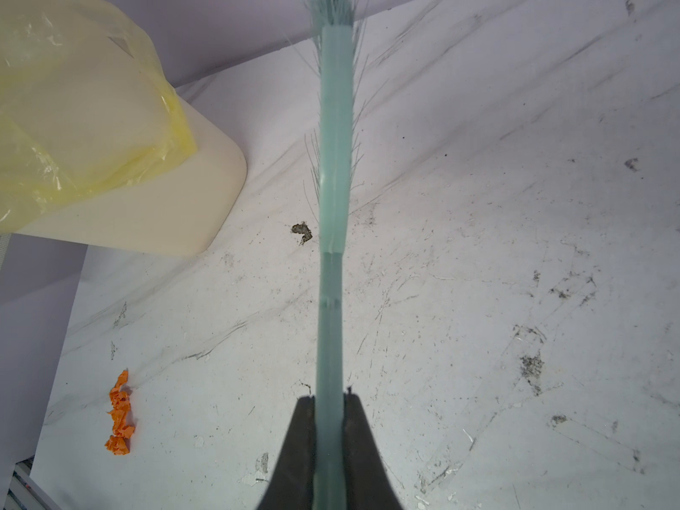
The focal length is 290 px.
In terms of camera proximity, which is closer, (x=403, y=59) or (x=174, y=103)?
(x=174, y=103)

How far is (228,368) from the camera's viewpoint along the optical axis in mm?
359

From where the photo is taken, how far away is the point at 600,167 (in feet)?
0.798

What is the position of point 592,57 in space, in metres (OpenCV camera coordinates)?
(0.222, -0.163, 0.259)

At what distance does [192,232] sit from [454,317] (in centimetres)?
33.1

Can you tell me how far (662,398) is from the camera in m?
0.207

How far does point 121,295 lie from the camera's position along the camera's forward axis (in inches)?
19.07

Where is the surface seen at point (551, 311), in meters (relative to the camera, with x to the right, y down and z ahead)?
(0.168, 0.042, 0.240)

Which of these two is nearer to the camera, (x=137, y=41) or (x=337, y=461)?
(x=337, y=461)

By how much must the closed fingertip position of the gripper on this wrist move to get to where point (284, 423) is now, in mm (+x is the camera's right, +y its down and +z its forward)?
(-56, 125, 220)

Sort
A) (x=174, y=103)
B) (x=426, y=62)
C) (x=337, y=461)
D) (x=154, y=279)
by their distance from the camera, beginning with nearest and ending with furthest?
(x=337, y=461)
(x=174, y=103)
(x=426, y=62)
(x=154, y=279)

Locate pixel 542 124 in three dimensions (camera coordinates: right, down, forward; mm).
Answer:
(183, -111, 266)

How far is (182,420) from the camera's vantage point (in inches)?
14.76

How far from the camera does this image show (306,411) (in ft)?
0.274

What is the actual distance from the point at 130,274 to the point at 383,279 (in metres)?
0.453

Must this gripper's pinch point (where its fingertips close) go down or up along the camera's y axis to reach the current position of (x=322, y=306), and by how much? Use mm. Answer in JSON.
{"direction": "up", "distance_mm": 32}

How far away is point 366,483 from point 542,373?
23.3 cm

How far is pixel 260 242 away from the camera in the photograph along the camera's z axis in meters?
0.376

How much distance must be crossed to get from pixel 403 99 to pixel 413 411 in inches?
12.05

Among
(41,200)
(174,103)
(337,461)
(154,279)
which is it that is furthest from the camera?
(154,279)

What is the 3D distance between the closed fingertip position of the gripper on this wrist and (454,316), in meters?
0.203

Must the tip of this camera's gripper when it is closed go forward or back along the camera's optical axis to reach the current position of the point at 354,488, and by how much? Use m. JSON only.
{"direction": "back", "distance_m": 0.033}

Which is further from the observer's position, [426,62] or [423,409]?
[426,62]

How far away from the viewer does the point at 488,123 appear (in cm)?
28.5

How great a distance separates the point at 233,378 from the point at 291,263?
0.153 m

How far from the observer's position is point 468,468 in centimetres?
24.3

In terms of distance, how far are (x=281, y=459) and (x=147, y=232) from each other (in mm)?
342
